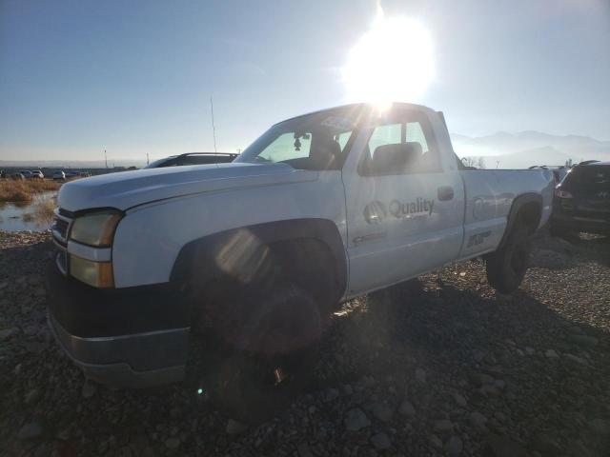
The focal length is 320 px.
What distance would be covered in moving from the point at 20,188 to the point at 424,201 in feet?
104

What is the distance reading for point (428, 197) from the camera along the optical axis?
263 cm

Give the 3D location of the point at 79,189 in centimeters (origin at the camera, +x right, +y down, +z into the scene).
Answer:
(-118, -20, 167)

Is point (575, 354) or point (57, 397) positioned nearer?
point (57, 397)

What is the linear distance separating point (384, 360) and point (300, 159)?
1714 millimetres

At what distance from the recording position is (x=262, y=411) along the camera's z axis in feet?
6.13

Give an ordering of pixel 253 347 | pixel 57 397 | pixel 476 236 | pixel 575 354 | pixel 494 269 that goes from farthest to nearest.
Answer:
pixel 494 269 > pixel 476 236 > pixel 575 354 > pixel 57 397 > pixel 253 347

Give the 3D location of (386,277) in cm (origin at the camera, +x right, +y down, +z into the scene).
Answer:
(62, 38, 244)

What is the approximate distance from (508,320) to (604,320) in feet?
3.07

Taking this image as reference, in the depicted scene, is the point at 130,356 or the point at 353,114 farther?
the point at 353,114

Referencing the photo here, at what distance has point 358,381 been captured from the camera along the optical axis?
2.24 metres

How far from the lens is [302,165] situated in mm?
2361

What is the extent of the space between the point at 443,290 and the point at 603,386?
1.78 m

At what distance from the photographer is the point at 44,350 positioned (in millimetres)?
2504

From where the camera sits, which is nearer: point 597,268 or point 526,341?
point 526,341

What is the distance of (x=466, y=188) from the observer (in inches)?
118

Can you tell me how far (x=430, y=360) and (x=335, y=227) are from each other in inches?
54.7

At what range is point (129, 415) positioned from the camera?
76.2 inches

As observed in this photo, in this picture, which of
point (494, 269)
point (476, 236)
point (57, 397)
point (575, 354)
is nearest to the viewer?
point (57, 397)

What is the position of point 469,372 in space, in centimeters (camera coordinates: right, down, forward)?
(122, 107, 236)

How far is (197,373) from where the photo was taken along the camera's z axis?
2.25m

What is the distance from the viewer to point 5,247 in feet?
19.1

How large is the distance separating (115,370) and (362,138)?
6.61 ft
